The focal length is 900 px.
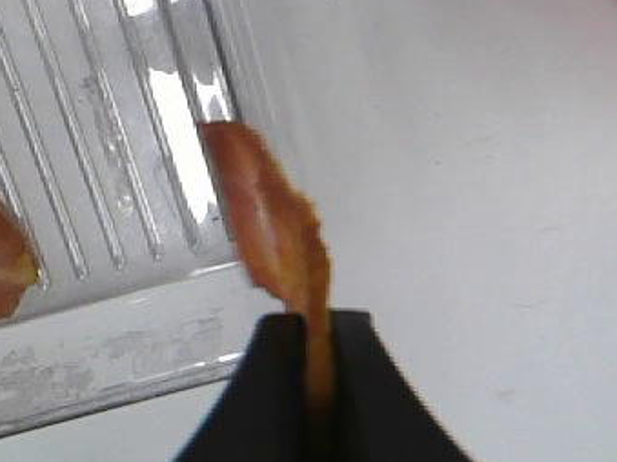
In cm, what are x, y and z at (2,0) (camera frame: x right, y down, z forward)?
(-7.8, -5.9, 22.5)

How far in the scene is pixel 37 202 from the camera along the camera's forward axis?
24.7 cm

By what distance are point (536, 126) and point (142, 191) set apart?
0.11 m

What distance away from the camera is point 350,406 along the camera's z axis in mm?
94

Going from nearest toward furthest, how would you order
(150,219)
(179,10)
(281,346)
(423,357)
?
(281,346), (179,10), (150,219), (423,357)

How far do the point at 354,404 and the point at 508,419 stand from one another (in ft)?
0.65

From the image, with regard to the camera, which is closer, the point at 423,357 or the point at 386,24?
the point at 386,24

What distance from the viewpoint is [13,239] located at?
0.25 m

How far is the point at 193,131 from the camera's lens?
0.791 ft

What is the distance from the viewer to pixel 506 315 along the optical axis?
0.27m

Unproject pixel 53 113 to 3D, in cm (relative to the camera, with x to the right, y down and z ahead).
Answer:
(-6.8, -3.1, 23.7)

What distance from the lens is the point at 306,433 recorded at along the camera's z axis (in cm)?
10.1

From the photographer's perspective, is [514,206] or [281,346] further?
[514,206]

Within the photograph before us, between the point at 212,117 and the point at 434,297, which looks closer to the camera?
the point at 212,117

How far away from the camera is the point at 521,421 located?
0.920 ft

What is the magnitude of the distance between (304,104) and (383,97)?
2.1cm

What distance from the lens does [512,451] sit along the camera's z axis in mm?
284

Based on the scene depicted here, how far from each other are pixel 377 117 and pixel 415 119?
0.035 ft

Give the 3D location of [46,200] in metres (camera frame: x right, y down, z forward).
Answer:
(-0.072, -0.008, 0.247)

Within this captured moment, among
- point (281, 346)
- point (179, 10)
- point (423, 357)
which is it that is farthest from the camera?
point (423, 357)

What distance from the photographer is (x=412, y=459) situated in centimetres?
8.4

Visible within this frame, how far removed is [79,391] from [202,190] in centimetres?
6.2

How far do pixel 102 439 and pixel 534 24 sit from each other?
173 mm
